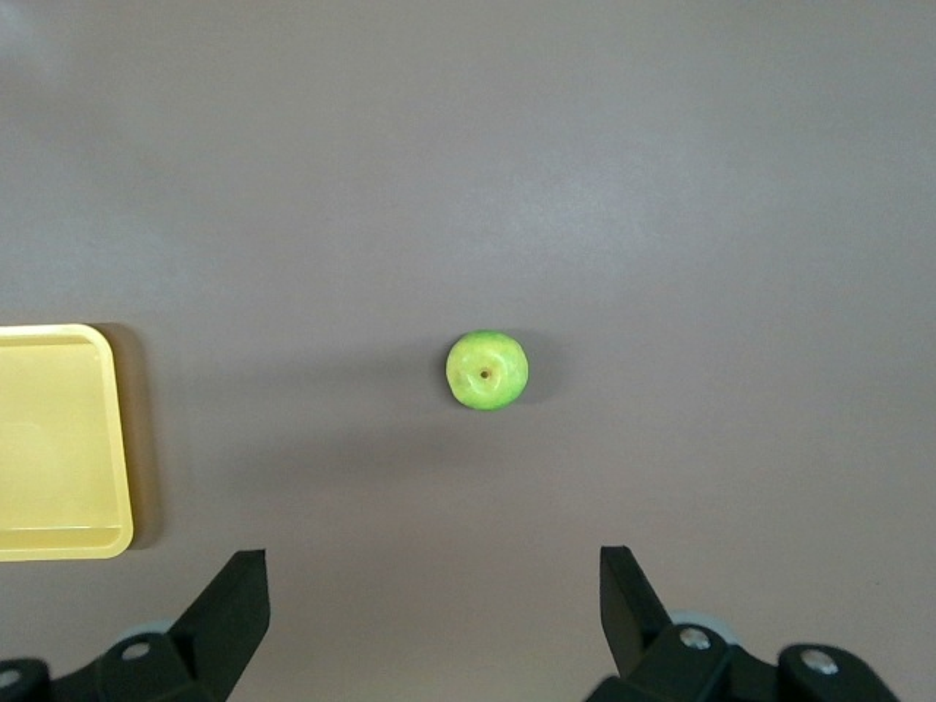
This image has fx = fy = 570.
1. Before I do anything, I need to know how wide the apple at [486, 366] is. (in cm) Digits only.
7.9
